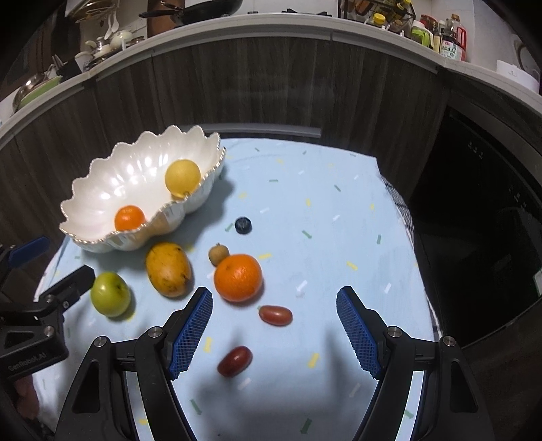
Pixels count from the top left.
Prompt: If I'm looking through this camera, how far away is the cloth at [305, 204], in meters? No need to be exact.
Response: Roughly 0.29 m from the viewpoint.

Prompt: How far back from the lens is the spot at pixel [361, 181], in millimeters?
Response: Around 326 mm.

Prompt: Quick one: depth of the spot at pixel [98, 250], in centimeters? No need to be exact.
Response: Approximately 19 cm.

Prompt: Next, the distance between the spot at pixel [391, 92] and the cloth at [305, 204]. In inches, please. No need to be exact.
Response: Around 21 in.

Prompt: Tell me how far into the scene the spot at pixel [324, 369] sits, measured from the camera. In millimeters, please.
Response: It's roughly 151 mm from the lens.

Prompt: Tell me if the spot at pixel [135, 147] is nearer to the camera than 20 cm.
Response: Nope

